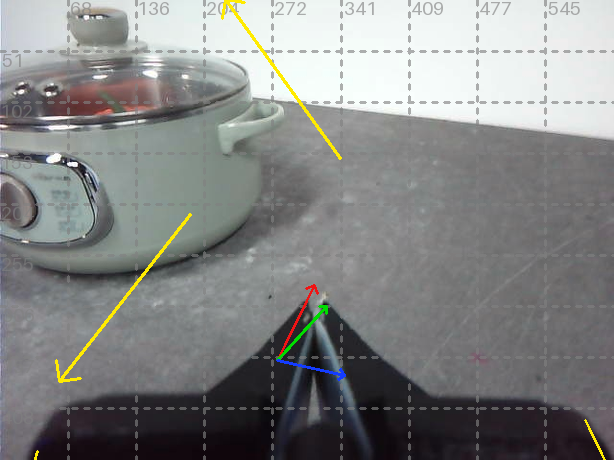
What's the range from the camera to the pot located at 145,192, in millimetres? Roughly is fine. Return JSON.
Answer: {"value_mm": 315}
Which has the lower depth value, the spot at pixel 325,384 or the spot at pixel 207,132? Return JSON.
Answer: {"value": "spot at pixel 325,384"}
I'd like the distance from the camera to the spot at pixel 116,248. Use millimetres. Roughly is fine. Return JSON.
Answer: {"value_mm": 327}
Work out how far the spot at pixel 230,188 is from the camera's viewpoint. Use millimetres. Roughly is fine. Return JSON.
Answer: {"value_mm": 365}
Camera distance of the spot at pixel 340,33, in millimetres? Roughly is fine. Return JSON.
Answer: {"value_mm": 731}
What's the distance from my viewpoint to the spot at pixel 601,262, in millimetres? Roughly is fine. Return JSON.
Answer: {"value_mm": 389}
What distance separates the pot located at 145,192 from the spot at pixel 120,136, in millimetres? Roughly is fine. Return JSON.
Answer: {"value_mm": 43}
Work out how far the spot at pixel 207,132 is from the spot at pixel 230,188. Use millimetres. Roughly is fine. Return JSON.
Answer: {"value_mm": 54}
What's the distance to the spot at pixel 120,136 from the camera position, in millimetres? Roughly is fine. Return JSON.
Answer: {"value_mm": 292}
